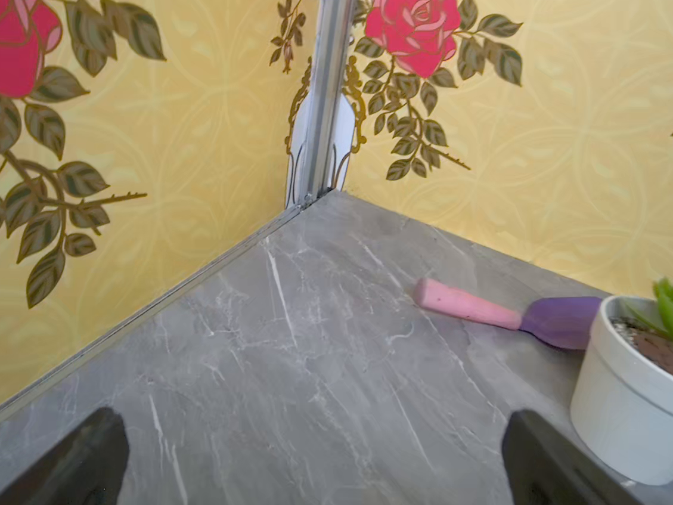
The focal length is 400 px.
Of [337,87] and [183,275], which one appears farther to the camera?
[337,87]

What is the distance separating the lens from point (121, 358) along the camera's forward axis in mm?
298

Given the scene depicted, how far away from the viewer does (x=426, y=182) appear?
574 mm

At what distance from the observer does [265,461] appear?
0.262m

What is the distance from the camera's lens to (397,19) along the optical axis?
0.502 m

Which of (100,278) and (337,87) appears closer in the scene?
(100,278)

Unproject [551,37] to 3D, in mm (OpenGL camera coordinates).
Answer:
(241, 229, -447)

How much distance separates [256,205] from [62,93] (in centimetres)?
29.7

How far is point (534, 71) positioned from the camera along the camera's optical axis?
46.7 cm

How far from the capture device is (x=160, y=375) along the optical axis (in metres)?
0.294

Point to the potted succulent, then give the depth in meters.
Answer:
(650,416), 0.274 meters

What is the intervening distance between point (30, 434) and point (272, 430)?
0.484 ft

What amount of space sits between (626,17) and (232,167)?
448 mm

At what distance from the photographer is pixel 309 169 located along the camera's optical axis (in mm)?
609

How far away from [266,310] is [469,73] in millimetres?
370

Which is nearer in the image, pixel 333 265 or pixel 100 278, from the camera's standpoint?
pixel 100 278

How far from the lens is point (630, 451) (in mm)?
296

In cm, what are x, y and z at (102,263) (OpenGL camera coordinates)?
(-20.3, -0.8, -33.4)
